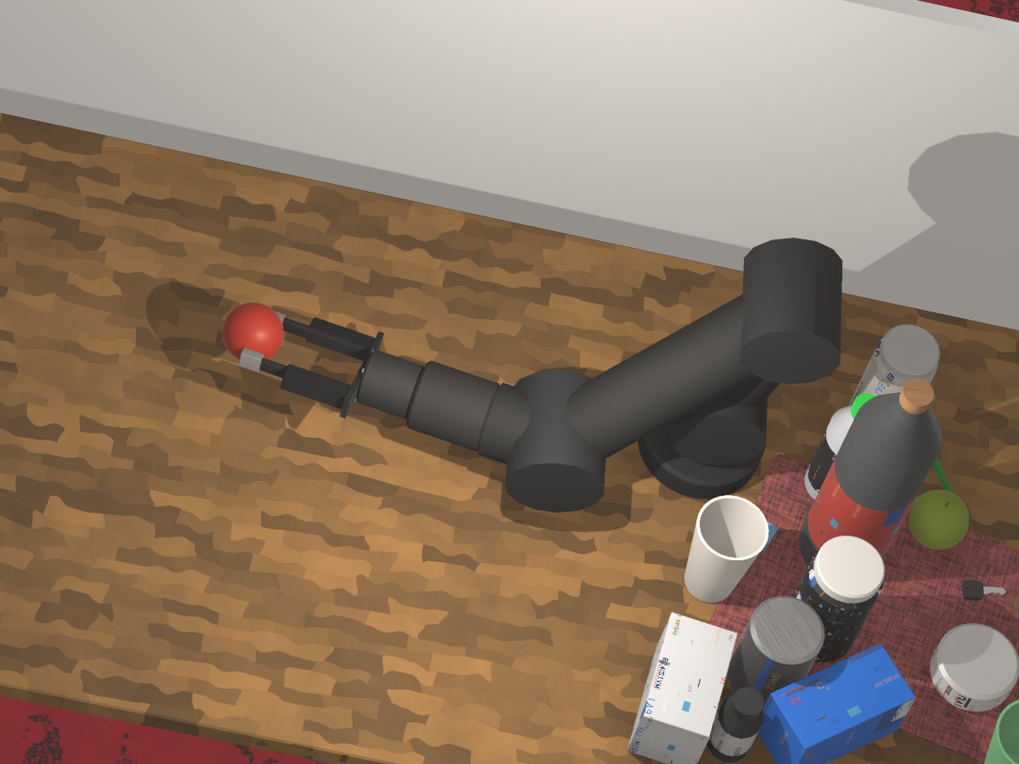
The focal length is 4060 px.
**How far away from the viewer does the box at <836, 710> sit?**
12.9 ft

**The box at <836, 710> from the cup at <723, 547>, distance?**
0.7 ft

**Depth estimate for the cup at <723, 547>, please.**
13.3 ft

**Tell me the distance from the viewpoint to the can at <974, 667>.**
13.2 ft

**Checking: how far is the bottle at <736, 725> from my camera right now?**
12.8 ft

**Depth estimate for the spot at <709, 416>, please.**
13.1 ft

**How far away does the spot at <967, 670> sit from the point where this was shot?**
13.2 ft

